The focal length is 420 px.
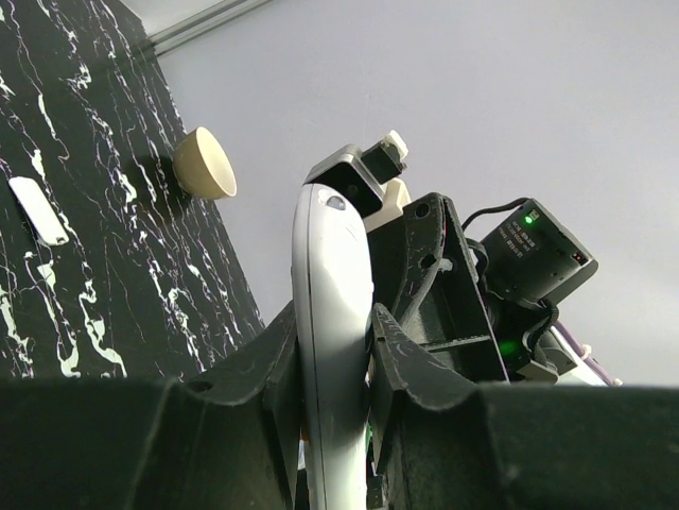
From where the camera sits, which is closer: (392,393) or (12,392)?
(12,392)

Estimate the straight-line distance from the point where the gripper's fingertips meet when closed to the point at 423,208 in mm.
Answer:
94

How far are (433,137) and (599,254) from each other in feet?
1.224

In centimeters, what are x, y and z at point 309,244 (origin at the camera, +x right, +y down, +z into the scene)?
(-0.7, -0.3, 9.6)

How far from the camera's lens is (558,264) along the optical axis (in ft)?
0.845

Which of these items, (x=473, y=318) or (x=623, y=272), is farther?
(x=623, y=272)

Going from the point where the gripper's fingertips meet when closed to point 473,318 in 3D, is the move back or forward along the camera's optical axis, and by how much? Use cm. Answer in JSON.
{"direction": "forward", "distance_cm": 5.1}

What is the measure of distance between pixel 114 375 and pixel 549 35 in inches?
33.41

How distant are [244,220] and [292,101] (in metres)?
0.247

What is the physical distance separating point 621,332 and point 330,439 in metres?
0.839

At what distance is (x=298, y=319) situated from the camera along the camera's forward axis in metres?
0.102

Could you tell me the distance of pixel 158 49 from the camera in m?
0.802

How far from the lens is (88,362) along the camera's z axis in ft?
1.098

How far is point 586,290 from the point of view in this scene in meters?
0.757

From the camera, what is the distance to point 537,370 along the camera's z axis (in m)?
0.298

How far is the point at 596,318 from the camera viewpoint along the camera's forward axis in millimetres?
759

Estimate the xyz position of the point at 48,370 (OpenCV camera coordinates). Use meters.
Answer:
(-0.213, 0.081, 0.298)

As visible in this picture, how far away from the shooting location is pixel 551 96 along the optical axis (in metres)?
0.740

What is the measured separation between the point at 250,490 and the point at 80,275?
0.372 metres

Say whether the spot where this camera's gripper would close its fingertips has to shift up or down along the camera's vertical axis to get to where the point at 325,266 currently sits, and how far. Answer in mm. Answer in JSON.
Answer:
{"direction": "up", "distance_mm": 18}

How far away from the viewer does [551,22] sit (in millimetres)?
733

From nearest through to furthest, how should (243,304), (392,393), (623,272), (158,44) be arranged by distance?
(392,393), (243,304), (623,272), (158,44)

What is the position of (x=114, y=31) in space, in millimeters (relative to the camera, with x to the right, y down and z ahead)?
(-342, -342, 615)

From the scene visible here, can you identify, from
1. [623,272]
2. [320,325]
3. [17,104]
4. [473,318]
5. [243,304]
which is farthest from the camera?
[623,272]

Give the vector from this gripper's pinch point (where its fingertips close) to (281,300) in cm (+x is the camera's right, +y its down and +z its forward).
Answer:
(-11.6, 6.2, 67.1)

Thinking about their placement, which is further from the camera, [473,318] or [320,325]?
[473,318]

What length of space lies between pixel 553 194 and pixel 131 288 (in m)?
0.704
